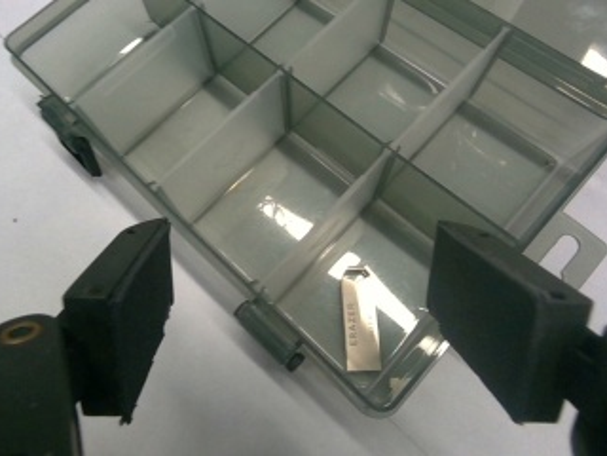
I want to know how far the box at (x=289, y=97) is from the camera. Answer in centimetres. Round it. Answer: That's 16 cm.
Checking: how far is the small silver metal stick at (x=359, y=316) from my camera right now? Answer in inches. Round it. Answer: It's roughly 6 in from the lens.
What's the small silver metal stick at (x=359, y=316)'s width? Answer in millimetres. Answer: The small silver metal stick at (x=359, y=316): about 12 mm.
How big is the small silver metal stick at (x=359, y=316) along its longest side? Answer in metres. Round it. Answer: I'd guess 0.04 m.
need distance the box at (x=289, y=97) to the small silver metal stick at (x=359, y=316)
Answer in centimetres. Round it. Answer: Approximately 9 cm.
